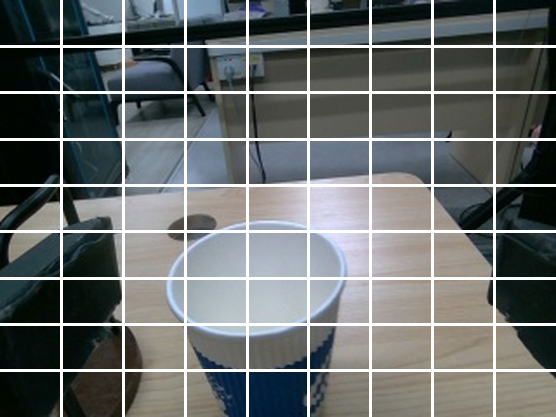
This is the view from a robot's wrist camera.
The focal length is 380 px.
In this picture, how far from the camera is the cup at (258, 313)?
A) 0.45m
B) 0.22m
B
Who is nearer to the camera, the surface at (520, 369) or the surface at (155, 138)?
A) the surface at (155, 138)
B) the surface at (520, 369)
B
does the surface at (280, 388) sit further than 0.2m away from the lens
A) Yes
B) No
B
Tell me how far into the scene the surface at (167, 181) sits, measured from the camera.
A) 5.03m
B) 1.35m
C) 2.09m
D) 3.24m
C
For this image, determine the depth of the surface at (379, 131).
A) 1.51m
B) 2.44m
A
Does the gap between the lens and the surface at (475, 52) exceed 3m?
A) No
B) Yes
A
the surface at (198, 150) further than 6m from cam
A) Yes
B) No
B
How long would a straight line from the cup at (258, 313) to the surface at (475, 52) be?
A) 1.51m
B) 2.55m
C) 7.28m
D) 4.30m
A
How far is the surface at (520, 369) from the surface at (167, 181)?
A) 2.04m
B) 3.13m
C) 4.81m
A
